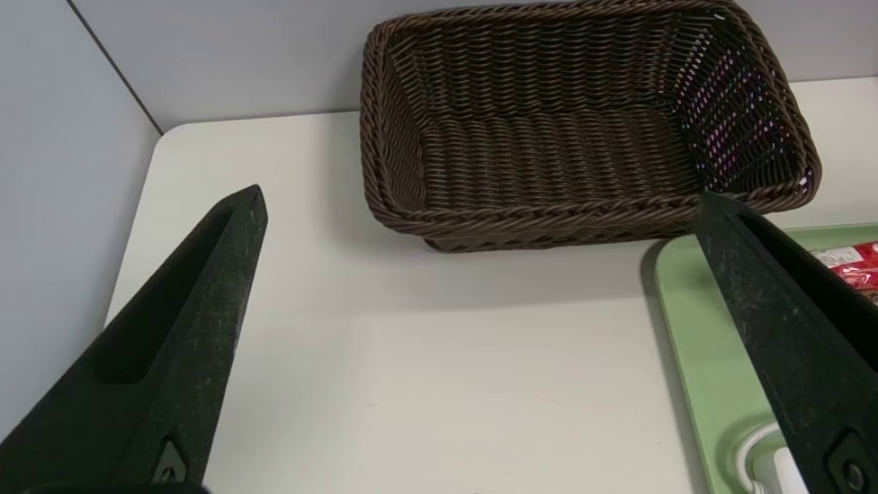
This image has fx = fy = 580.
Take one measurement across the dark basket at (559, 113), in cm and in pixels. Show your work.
Real span: about 29.9 cm
Opposite edges: (361, 137), (797, 108)
Span in the image = sqrt((797 - 361)^2 + (137 - 108)^2) = 437 px
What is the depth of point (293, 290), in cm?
46.0
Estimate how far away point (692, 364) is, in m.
0.404
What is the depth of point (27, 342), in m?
0.387
